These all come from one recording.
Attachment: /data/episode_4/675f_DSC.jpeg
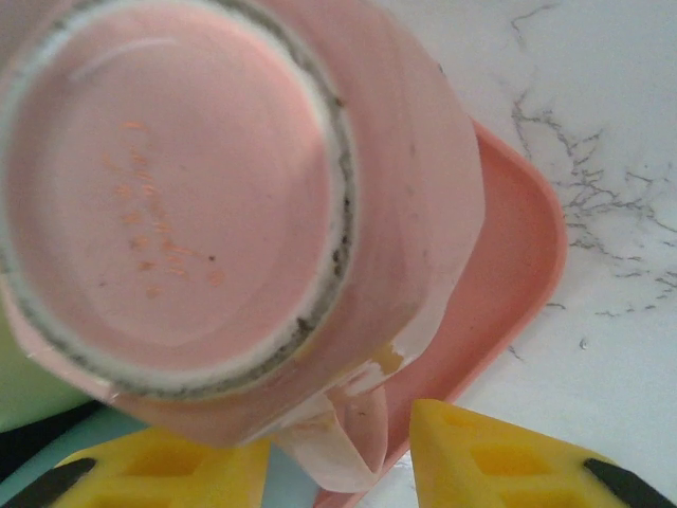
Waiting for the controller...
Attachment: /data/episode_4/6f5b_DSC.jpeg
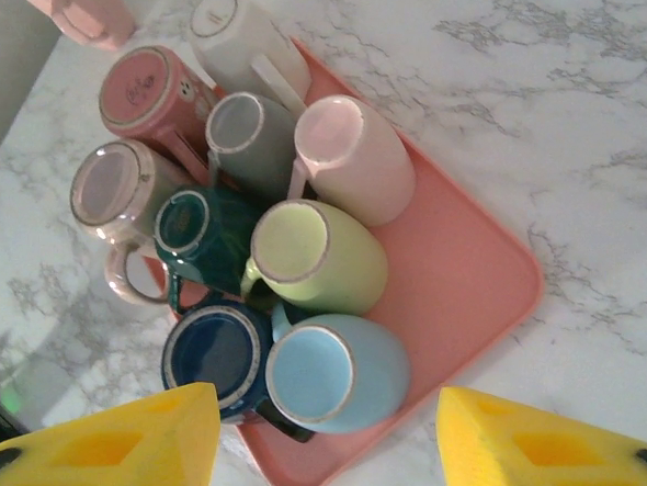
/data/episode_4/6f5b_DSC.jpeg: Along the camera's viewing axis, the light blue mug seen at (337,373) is 0.25 meters out.
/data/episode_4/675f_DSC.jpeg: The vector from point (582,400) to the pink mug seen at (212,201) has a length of 0.15 meters.
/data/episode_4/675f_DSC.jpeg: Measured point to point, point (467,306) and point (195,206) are 0.12 meters apart.
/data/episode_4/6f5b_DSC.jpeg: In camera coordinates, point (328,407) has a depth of 0.24 meters.
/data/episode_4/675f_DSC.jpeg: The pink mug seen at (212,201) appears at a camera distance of 0.05 meters.
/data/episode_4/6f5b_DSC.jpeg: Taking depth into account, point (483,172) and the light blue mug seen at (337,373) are 0.21 meters apart.
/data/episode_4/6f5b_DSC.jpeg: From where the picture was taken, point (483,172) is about 0.35 meters away.
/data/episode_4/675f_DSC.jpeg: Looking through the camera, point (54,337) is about 0.05 meters away.
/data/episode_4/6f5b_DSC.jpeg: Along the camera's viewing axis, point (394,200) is 0.35 meters out.
